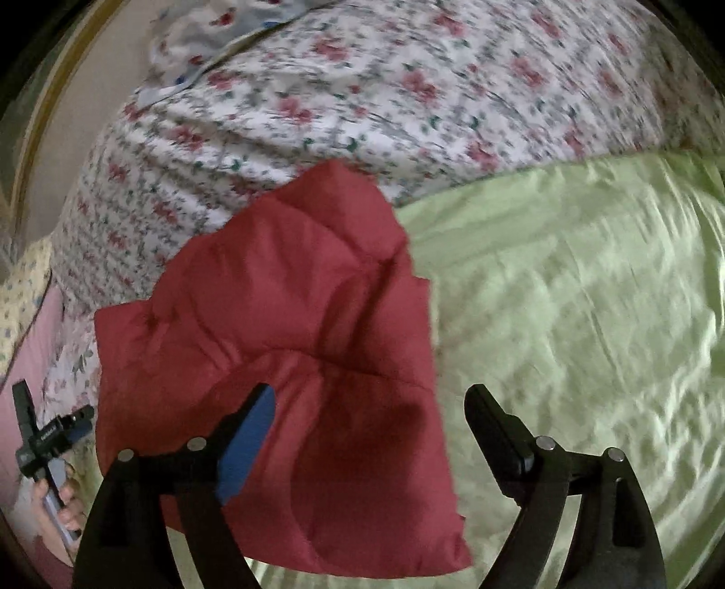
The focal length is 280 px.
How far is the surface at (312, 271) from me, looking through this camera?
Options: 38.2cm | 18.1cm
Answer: 18.1cm
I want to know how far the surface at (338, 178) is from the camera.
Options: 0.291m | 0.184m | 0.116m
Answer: 0.184m
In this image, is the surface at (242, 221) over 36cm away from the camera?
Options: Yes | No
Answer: No
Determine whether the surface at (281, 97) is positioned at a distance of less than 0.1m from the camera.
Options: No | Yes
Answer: No
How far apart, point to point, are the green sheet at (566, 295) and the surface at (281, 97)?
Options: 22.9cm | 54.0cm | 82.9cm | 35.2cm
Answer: 35.2cm
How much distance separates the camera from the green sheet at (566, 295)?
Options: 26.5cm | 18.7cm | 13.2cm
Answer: 18.7cm
